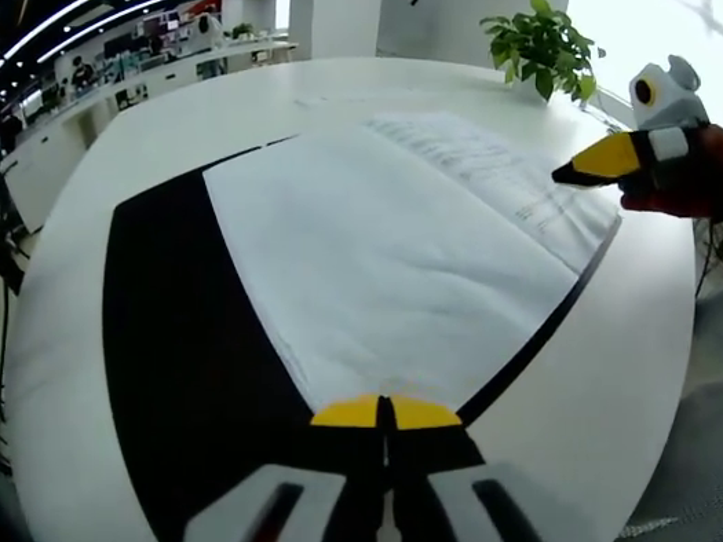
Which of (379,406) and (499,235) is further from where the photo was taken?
(499,235)

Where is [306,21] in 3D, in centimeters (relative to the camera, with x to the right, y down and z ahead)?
(-57.1, -230.0, 191.1)

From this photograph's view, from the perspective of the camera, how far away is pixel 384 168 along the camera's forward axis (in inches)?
9.89

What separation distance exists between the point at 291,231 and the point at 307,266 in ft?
0.116

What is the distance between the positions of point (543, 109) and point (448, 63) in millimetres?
659

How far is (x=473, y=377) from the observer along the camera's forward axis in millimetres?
130

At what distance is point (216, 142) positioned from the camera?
0.311m

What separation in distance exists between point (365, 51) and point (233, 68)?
2516 millimetres

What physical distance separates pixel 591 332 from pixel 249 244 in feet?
0.797

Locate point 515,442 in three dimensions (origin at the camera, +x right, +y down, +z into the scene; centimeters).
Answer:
(7.3, 8.5, 10.8)

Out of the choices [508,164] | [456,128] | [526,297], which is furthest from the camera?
[456,128]

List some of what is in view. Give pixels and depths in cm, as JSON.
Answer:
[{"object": "printed page", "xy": [477, 154], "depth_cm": 28.6}, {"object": "potted plant", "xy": [546, 44], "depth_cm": 50.1}, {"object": "black folder", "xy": [175, 347], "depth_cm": 13.5}, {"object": "blank page", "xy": [380, 264], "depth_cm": 17.7}]

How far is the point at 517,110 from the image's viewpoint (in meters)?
0.517

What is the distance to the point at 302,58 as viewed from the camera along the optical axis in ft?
7.360

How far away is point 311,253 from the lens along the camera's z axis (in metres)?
0.183

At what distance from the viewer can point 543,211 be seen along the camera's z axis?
220mm

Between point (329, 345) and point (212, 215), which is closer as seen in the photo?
point (329, 345)

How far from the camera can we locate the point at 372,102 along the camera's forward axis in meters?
0.425
